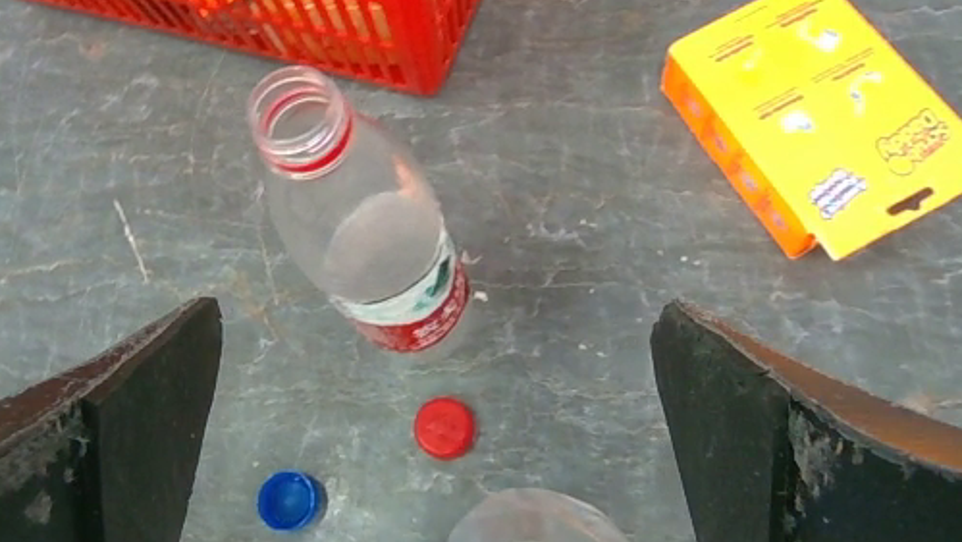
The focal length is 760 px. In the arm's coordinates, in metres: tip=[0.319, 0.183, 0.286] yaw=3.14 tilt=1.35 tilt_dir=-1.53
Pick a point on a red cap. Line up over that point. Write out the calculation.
Red cap: pixel (442, 419)
Going straight down, the gripper lands at: (524, 493)
Offset right in the picture ≈ -0.040 m
Offset up in the picture ≈ 0.036 m
Picture right, in the arm's axes = (cos(yaw), sin(yaw)) = (cos(3.14), sin(3.14)) = (-1.000, 0.002)
Picture up, in the arm's axes = (-sin(yaw), cos(yaw)) = (-0.002, -1.000)
Move = offset right × picture right + offset up × picture up = -0.040 × (-1.000, 0.002) + 0.036 × (-0.002, -1.000) = (0.040, -0.036) m
New position = tip + move = (0.319, 0.183) + (0.040, -0.036) = (0.359, 0.147) m
Length of the move = √(0.040² + (-0.036)²) = 0.054 m
Already lined up (within 0.02 m)? 0.054 ≥ 0.02, so no
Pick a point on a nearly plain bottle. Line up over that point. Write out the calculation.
Nearly plain bottle: pixel (357, 216)
Going straight down, the gripper lands at: (524, 493)
Offset right in the picture ≈ -0.042 m
Offset up in the picture ≈ 0.071 m
Picture right, in the arm's axes = (cos(yaw), sin(yaw)) = (cos(3.14), sin(3.14)) = (-1.000, 0.002)
Picture up, in the arm's axes = (-sin(yaw), cos(yaw)) = (-0.002, -1.000)
Move = offset right × picture right + offset up × picture up = -0.042 × (-1.000, 0.002) + 0.071 × (-0.002, -1.000) = (0.042, -0.071) m
New position = tip + move = (0.319, 0.183) + (0.042, -0.071) = (0.361, 0.112) m
Length of the move = √(0.042² + (-0.071)²) = 0.082 m
Already lined up (within 0.02 m)? 0.082 ≥ 0.02, so no
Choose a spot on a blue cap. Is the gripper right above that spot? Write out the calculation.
Blue cap: pixel (292, 496)
Going straight down, the gripper lands at: (524, 493)
Offset right in the picture ≈ -0.123 m
Offset up in the picture ≈ 0.001 m
Picture right, in the arm's axes = (cos(yaw), sin(yaw)) = (cos(3.14), sin(3.14)) = (-1.000, 0.002)
Picture up, in the arm's axes = (-sin(yaw), cos(yaw)) = (-0.002, -1.000)
Move = offset right × picture right + offset up × picture up = -0.123 × (-1.000, 0.002) + 0.001 × (-0.002, -1.000) = (0.123, -0.001) m
New position = tip + move = (0.319, 0.183) + (0.123, -0.001) = (0.442, 0.182) m
Length of the move = √(0.123² + (-0.001)²) = 0.123 m
Lined up (within 0.02 m)? 0.123 ≥ 0.02, so no
